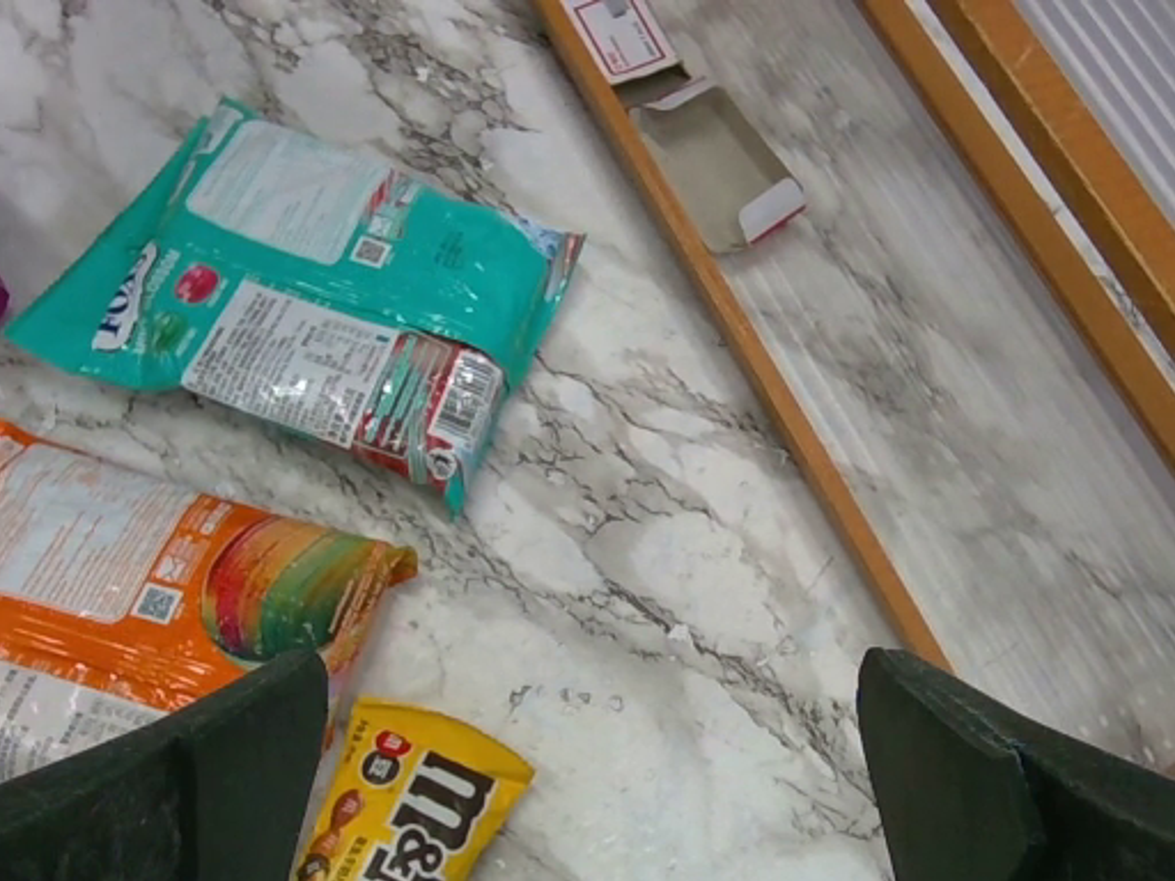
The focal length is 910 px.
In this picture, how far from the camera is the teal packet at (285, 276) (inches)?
Close to 13.0 inches.
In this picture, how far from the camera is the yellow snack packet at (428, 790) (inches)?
Close to 11.5 inches.
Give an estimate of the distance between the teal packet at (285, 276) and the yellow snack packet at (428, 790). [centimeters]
Roughly 19.2 centimeters.
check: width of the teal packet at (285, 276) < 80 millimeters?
No.
